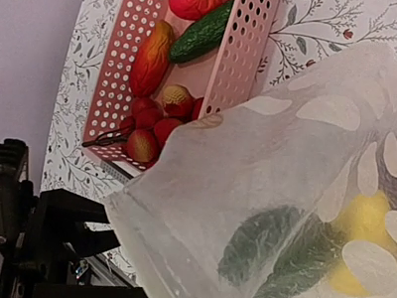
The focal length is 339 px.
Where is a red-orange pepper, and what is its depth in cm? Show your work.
Position in the image: (151, 59)
Opposite edges: (134, 95), (170, 24)
Apparent size = √((170 - 134)² + (95 - 24)²) = 80 px
Physical size ≈ 11.2 cm
Depth = focal length × physical size / apparent size = 339 × 11.2 / 80 = 47.5 cm
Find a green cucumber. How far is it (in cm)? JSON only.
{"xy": [202, 31], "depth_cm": 39.0}
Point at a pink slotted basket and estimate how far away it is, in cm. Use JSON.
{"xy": [257, 14], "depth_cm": 34.5}
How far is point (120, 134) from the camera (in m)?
0.483
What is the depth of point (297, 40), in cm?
35.3
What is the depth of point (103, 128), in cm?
48.5
